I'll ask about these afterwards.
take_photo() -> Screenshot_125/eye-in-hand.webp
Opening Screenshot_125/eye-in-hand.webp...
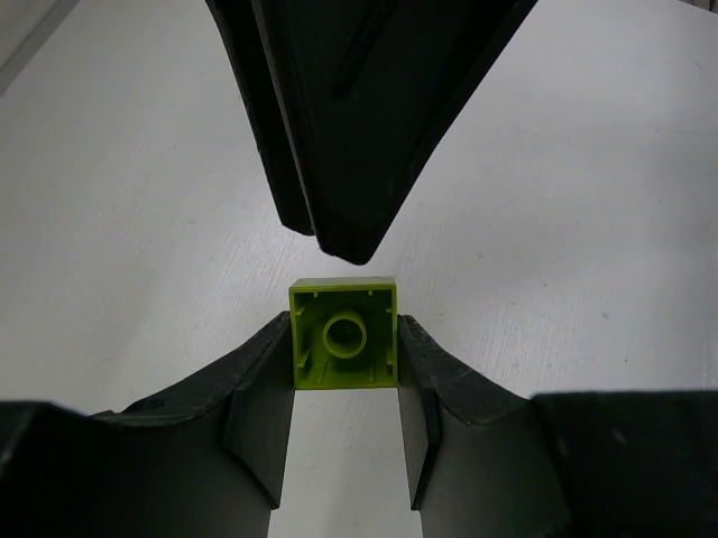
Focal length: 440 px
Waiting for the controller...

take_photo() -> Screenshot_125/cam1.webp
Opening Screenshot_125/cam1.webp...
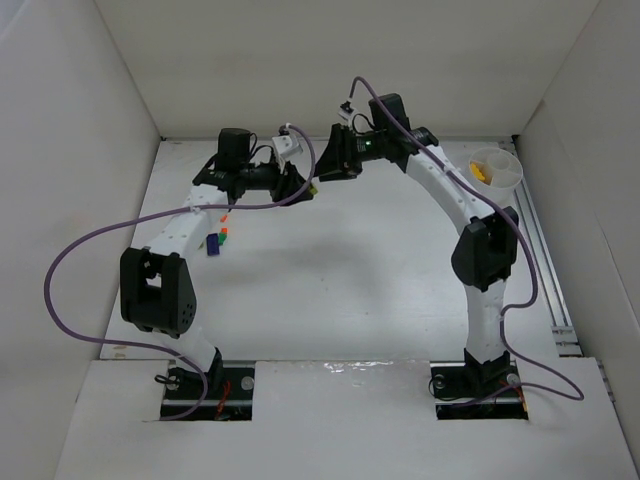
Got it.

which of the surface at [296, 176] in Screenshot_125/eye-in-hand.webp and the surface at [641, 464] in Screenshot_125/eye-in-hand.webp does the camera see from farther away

The surface at [296, 176] in Screenshot_125/eye-in-hand.webp, by depth.

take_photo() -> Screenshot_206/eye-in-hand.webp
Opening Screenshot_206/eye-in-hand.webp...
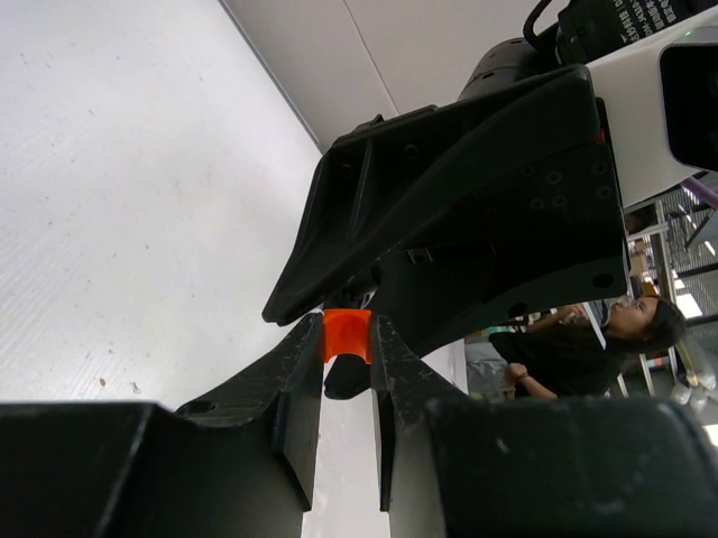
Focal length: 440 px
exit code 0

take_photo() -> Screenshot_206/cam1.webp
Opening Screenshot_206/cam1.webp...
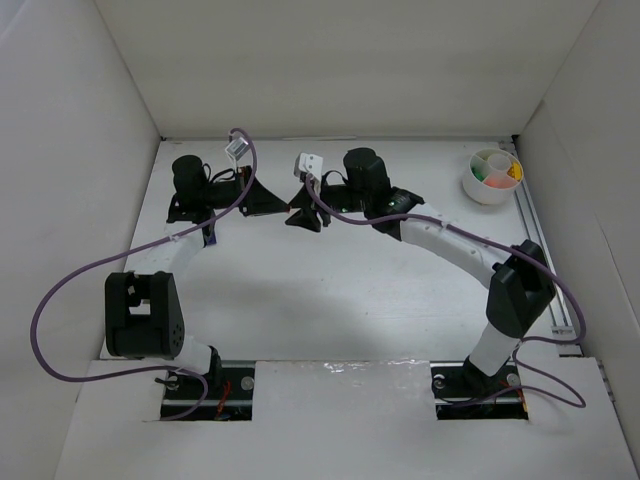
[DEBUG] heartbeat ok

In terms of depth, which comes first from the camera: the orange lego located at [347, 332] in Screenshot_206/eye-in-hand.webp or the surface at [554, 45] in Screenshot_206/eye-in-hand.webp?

That would be the orange lego located at [347, 332] in Screenshot_206/eye-in-hand.webp.

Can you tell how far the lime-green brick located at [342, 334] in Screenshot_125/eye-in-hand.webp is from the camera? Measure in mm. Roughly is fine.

Roughly 141 millimeters from the viewpoint.

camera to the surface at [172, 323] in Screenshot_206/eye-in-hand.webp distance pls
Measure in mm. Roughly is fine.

Maybe 399 millimeters.

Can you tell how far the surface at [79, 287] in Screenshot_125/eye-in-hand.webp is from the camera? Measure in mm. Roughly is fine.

346 millimeters, roughly.

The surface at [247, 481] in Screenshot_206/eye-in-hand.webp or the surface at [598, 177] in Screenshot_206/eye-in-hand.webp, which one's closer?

Going with the surface at [247, 481] in Screenshot_206/eye-in-hand.webp.

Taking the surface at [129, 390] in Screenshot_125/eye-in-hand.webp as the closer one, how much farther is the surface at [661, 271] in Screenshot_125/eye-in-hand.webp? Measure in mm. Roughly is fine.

by 89 millimeters

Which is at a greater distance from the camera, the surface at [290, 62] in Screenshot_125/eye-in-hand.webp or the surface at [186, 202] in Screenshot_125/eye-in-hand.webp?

That would be the surface at [186, 202] in Screenshot_125/eye-in-hand.webp.

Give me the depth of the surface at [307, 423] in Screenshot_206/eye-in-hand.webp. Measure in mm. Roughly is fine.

74 millimeters from the camera.

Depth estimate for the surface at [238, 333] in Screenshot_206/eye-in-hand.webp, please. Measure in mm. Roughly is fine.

472 millimeters from the camera.

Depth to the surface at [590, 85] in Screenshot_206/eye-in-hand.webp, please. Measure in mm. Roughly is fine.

Somewhere near 125 millimeters.

